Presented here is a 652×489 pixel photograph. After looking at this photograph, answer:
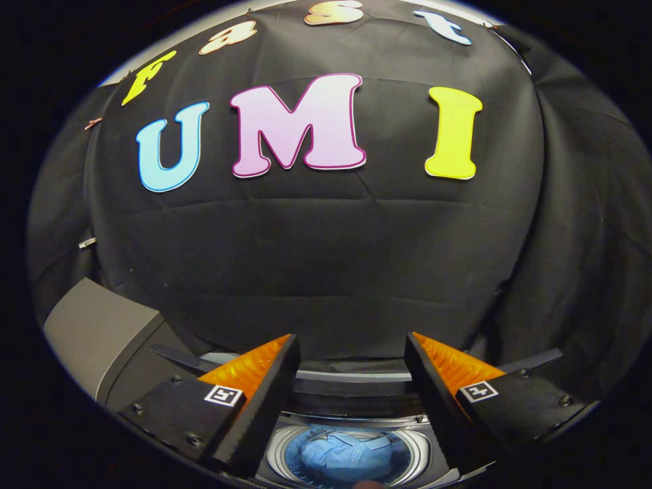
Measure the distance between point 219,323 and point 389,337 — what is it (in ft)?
2.228

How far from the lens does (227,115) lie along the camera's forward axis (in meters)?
0.479

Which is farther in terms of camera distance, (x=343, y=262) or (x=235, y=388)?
(x=343, y=262)

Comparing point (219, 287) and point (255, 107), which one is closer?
point (255, 107)

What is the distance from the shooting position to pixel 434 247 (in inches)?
22.45

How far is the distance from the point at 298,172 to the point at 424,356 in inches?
21.11

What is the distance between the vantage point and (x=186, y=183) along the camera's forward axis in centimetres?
57.8

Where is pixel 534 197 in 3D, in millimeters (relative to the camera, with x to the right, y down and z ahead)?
(674, -188, 450)

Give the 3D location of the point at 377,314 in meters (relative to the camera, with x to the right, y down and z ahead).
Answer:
(0.167, 0.265, 0.675)

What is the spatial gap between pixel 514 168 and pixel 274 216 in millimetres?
755

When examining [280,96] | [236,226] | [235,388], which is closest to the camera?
[235,388]

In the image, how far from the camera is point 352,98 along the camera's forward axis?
0.436 metres

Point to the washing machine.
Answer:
(115, 339)

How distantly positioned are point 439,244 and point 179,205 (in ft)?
2.771

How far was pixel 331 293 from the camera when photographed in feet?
2.187

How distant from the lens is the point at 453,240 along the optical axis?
1.824 ft

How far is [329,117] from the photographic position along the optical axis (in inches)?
18.32

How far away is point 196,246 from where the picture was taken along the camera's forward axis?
0.664 m
